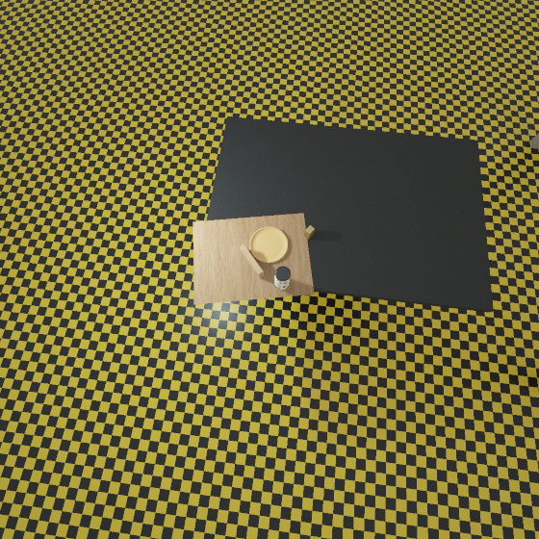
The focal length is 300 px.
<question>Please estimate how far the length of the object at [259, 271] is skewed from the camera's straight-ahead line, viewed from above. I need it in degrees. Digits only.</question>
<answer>34</answer>
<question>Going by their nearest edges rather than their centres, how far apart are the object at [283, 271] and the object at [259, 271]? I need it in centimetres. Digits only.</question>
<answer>4.7</answer>
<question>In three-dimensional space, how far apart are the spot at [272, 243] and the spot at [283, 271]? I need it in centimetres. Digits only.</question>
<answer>20.4</answer>
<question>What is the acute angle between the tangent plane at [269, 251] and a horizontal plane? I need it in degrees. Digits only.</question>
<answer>0</answer>
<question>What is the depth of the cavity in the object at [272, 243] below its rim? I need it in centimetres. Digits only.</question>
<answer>0.9</answer>
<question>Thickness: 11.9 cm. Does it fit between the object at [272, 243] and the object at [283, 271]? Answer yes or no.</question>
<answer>No.</answer>
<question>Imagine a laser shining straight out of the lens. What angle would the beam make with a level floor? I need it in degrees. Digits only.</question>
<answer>73</answer>
